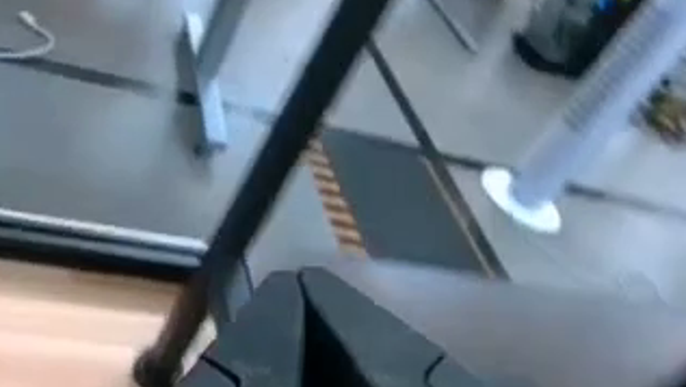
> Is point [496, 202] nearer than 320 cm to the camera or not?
yep
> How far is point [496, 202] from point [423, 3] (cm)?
approximately 168.3 cm
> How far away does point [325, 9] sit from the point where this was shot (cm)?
approximately 320.7 cm
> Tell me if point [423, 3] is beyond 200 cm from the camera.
yep
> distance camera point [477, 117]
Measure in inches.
approximately 120.8 in
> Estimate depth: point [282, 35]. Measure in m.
approximately 2.782 m
